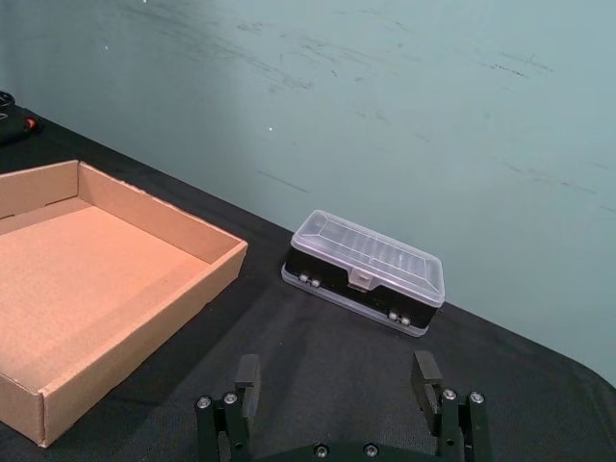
Estimate depth: point (589,418). Answer in centimeters. Tell me briefly.
That's 34.8 cm.

Estimate the camera's range to point (388,86). Answer in centimeters. Tell me briefly.
About 62.6 cm from the camera.

what is distance between point (290,350) and point (589,418)
Answer in centimeters. Tell me briefly.
It's about 29.0 cm.

